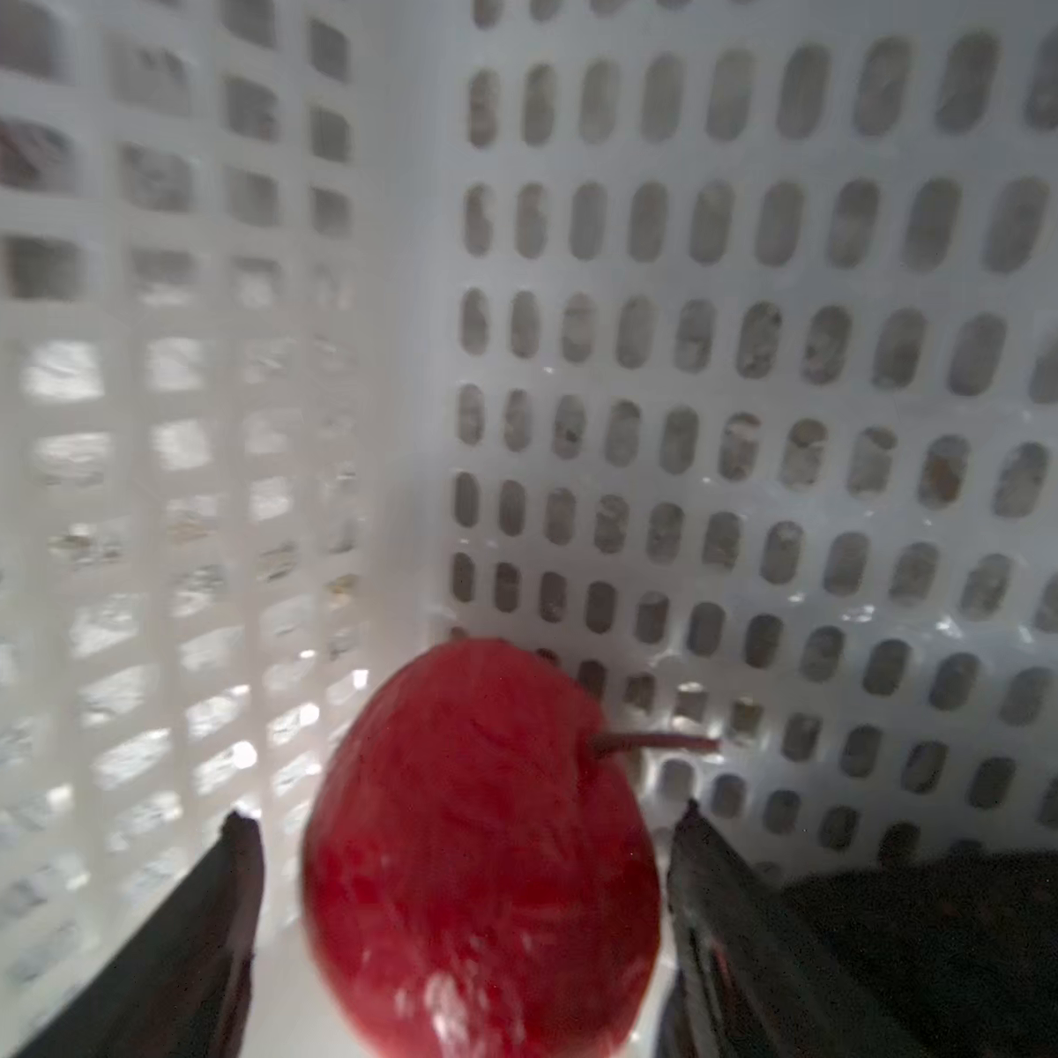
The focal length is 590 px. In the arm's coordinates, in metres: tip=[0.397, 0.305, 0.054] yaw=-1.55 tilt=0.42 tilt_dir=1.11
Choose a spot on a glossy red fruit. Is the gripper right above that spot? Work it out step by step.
Glossy red fruit: pixel (474, 851)
Going straight down, the gripper lands at: (461, 849)
Gap right in the picture ≈ 0.004 m
Gap up in the picture ≈ 0.008 m
Picture right, in the arm's axes = (cos(yaw), sin(yaw)) = (cos(-1.55), sin(-1.55)) = (0.021, -1.000)
Picture up, in the arm's axes = (-sin(yaw), cos(yaw)) = (1.000, 0.021)
Move = gap right * picture right + gap up * picture up = 0.004 * (0.021, -1.000) + 0.008 * (1.000, 0.021) = (0.008, -0.004) m
Target = tip + move = (0.397, 0.305) + (0.008, -0.004) = (0.405, 0.301) m
Distance to move = sqrt(0.008^2 + (-0.004)^2) = 0.009 m
Lined up (within 0.02 m)? 0.009 < 0.02, so yes
